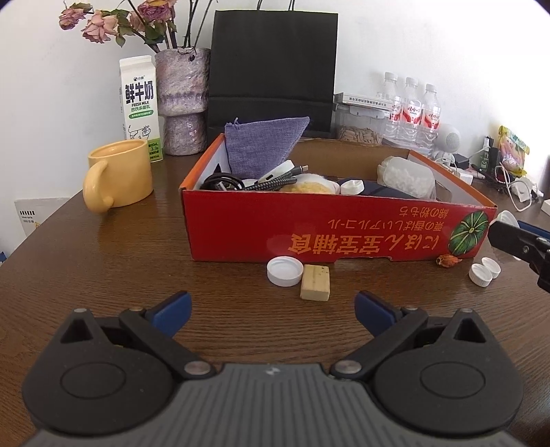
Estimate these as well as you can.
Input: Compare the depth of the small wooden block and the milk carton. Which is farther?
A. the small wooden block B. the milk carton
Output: B.
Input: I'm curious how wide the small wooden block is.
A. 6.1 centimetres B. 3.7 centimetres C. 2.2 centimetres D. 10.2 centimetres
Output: C.
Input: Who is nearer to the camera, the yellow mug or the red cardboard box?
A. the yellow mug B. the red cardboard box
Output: B.
